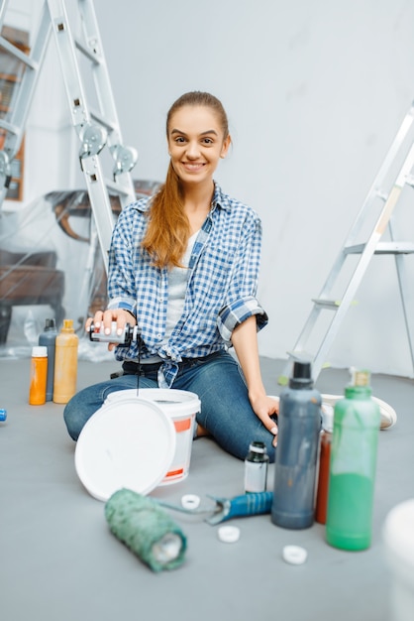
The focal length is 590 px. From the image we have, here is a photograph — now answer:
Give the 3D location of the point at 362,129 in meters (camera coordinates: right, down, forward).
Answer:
(0.70, -0.82, 2.68)

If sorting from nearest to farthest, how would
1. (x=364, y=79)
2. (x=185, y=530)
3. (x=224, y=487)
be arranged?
(x=185, y=530) → (x=224, y=487) → (x=364, y=79)

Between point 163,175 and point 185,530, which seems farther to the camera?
point 163,175

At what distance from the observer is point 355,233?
7.47ft

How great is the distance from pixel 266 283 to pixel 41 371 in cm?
152

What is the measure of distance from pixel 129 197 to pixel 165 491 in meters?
1.50

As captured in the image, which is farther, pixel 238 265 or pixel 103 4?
pixel 103 4

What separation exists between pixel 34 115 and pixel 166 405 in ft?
10.2

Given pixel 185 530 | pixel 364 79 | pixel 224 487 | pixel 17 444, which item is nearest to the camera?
pixel 185 530

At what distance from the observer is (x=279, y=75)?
291 cm

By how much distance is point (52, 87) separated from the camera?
3781mm

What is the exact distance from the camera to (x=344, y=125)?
2732mm

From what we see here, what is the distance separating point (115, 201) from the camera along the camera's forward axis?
8.42ft

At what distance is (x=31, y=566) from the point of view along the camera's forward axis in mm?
807

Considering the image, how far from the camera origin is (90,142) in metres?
2.04

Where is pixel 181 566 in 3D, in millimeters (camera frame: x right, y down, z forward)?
(-35, 355, 820)

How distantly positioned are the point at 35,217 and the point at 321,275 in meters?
1.35

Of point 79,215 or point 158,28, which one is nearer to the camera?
point 79,215

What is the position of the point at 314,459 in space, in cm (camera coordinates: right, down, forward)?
(17, 23, 91)

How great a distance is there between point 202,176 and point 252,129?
1748 mm

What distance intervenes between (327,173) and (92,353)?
137 cm

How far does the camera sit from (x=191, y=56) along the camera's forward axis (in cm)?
322

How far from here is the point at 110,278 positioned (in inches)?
58.6
